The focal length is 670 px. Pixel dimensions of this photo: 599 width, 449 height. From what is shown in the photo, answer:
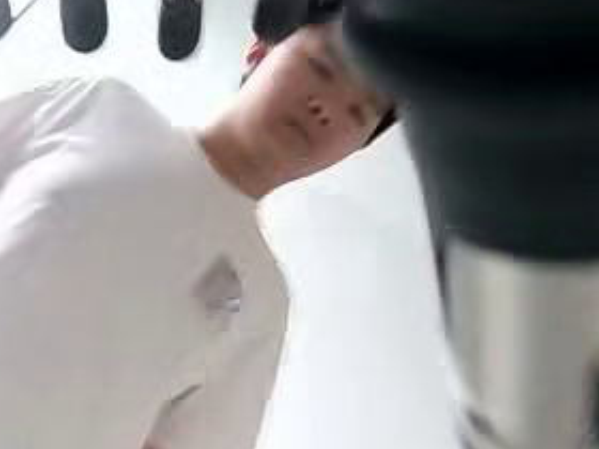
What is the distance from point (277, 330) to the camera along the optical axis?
31.47 inches

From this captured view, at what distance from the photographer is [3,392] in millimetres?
589

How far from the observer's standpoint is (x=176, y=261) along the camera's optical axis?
720 mm

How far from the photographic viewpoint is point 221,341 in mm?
747

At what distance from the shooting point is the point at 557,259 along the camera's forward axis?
0.422ft

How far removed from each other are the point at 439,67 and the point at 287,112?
2.180 feet

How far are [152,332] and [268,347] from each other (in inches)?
6.18

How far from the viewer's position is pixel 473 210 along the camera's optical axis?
0.123 m

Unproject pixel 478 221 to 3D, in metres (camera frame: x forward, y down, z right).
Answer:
(0.126, 0.000, 0.031)

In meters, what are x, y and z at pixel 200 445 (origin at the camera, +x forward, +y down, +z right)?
(0.734, 0.247, -0.112)

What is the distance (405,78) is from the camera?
0.319ft

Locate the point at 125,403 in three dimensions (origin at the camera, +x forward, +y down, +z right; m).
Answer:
(0.669, 0.185, -0.180)

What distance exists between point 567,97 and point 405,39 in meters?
0.027

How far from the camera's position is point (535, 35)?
8.5 cm

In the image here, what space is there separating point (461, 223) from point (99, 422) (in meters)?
0.602

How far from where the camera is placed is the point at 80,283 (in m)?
0.651

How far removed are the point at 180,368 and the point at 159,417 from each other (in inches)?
2.46

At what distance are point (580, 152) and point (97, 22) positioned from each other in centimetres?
11.4
